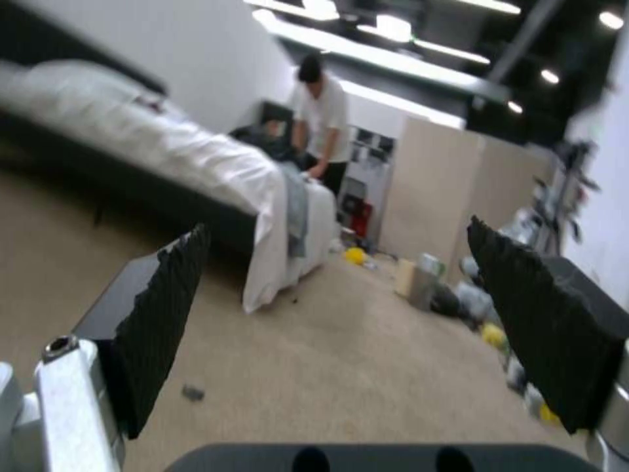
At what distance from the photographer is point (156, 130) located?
5.610ft

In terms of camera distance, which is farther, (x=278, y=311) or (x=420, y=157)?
(x=420, y=157)

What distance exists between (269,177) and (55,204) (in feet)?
4.510

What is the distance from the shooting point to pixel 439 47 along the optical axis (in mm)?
7026

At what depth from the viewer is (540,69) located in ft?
21.318

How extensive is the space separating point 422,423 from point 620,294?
8.497 feet

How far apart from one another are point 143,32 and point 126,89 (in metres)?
0.983

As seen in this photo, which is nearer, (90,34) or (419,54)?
(90,34)

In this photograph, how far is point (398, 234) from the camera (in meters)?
5.463

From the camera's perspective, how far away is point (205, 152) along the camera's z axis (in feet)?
5.361

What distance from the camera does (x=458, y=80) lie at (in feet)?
22.244

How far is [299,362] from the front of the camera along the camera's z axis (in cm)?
126.5

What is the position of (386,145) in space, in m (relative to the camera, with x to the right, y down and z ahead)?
(1.198, -1.129, 5.321)

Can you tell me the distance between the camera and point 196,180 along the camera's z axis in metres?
1.632

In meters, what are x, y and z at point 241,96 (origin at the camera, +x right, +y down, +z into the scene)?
(-1.152, -1.638, 4.991)

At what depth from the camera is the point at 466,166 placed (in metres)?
5.119

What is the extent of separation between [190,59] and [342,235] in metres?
2.749

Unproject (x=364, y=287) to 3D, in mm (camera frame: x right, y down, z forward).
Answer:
(442, 348, 2850)

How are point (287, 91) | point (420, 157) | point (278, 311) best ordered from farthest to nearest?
point (287, 91) → point (420, 157) → point (278, 311)

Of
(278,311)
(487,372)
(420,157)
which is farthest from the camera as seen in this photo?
(420,157)

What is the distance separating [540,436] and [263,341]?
4.189 feet

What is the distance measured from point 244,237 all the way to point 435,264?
6.229 feet

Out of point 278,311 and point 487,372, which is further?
point 487,372
